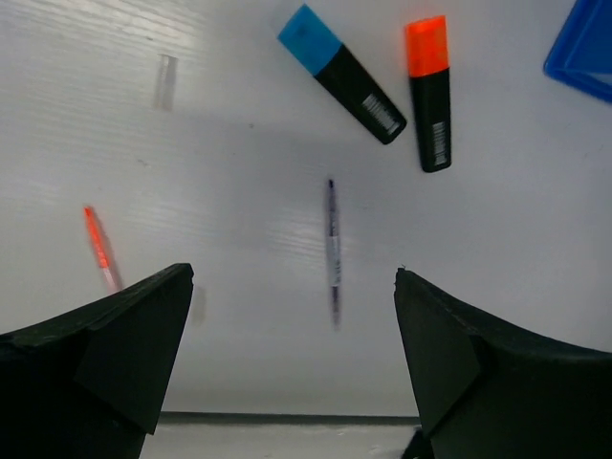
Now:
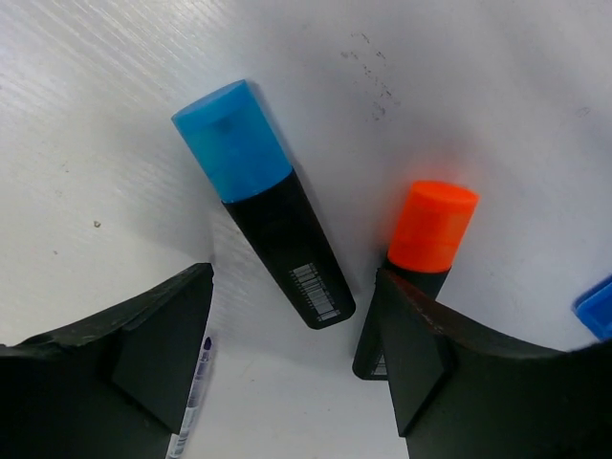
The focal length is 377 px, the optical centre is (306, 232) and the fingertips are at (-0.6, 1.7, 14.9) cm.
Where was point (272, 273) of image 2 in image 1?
[350, 111]
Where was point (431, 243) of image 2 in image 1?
[430, 53]
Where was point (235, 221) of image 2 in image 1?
[321, 84]
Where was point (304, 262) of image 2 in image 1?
[367, 94]
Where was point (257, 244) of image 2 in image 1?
[337, 94]
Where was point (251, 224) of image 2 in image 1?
[329, 82]
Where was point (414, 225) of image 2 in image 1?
[417, 47]
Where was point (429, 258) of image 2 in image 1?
[433, 62]
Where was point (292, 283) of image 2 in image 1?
[364, 112]
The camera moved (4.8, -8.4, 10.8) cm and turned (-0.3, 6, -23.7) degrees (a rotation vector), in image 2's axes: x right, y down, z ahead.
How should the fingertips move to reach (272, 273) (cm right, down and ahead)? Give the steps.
Same point in image 1: (350, 111)
Lens distortion: small
With the camera's turn undone = (350, 111) rotated by (0.3, -6, 23.7) degrees = (356, 130)
Shift in y = 130 - 273 = -143 px
Pixels from centre = 130 - 232 = -102 px
Depth = (focal length · move down - pixels from centre · move ahead) / shift = (377 · (-8.4) - (-102) · 10.8) / (-143) = (-3166.8 - (-1101.6)) / (-143) = -2065.2 / (-143) = 14.4 cm
Right of the camera = (x - centre x) · depth / focal length = (272 - 306) · 14.4 / 377 = -1.3 cm
Down from the camera = (y - centre y) · depth / focal length = (273 - 232) · 14.4 / 377 = 1.6 cm
From the fingertips = (right, down, depth) - fingertips = (-1.3, 1.6, 14.4) - (-0.6, 1.7, 14.9) = (-0.7, -0.1, -0.5) cm
Between the fingers? yes
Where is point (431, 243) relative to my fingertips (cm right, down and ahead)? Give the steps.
Same point in image 1: (430, 53)
Lens distortion: small
With the camera's turn undone = (430, 53) rotated by (0.3, -6, 23.7) degrees = (448, 112)
Shift in y = 112 - 243 = -131 px
Pixels from centre = 112 - 232 = -120 px
Depth = (focal length · move down - pixels from centre · move ahead) / shift = (377 · (-8.4) - (-120) · 10.8) / (-131) = (-3166.8 - (-1296)) / (-131) = -1870.8 / (-131) = 14.3 cm
Right of the camera = (x - centre x) · depth / focal length = (431 - 306) · 14.3 / 377 = 4.7 cm
Down from the camera = (y - centre y) · depth / focal length = (243 - 232) · 14.3 / 377 = 0.4 cm
From the fingertips = (right, down, depth) - fingertips = (4.7, 0.4, 14.3) - (-0.6, 1.7, 14.9) = (5.3, -1.3, -0.6) cm
Between the fingers? no
